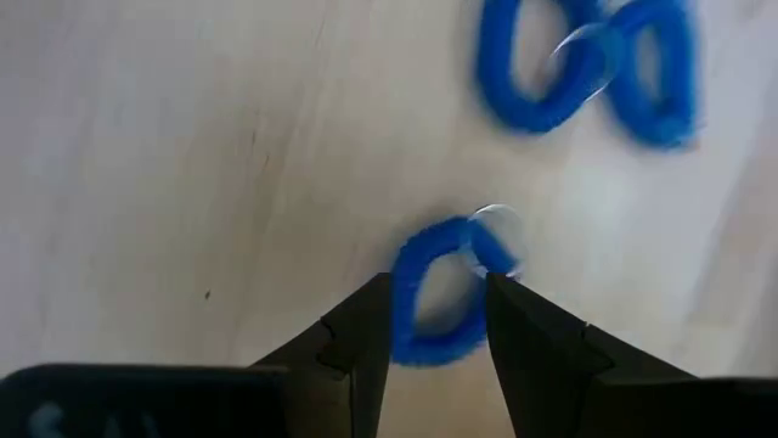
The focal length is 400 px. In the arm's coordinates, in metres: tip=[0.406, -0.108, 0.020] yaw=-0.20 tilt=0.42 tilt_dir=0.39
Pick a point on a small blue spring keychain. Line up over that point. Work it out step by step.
Small blue spring keychain: pixel (428, 297)
Spot straight below the gripper: (409, 280)
Offset right in the picture ≈ 0.010 m
Offset up in the picture ≈ -0.009 m
Picture right, in the arm's axes = (cos(yaw), sin(yaw)) = (cos(-0.20), sin(-0.20)) = (0.980, -0.199)
Picture up, in the arm's axes = (-sin(yaw), cos(yaw)) = (0.199, 0.980)
Move = offset right × picture right + offset up × picture up = 0.010 × (0.980, -0.199) + (-0.009) × (0.199, 0.980) = (0.008, -0.011) m
New position = tip + move = (0.406, -0.108) + (0.008, -0.011) = (0.414, -0.119) m
Length of the move = √(0.008² + (-0.011)²) = 0.014 m
Already lined up (within 0.02 m)? 0.014 < 0.02, so yes
